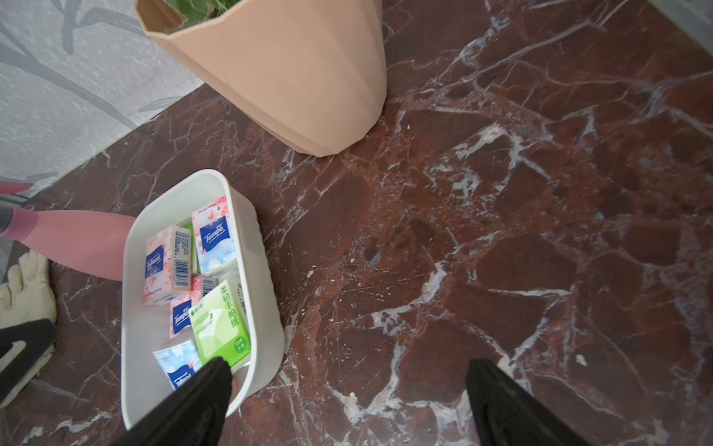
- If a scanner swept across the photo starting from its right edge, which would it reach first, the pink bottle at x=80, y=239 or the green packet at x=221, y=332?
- the green packet
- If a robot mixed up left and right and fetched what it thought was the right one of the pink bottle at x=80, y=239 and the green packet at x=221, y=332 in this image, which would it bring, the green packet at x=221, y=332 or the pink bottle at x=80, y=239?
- the pink bottle
